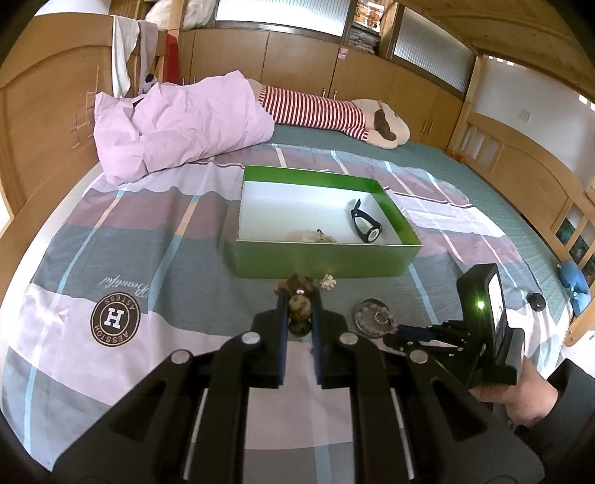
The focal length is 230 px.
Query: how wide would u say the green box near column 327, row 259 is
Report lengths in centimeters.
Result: It measures about 29.7 centimeters.
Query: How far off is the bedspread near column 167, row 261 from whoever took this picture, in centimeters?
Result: Maybe 29.0 centimeters.
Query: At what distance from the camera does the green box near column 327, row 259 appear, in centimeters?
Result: The green box near column 327, row 259 sits about 30.1 centimeters away.
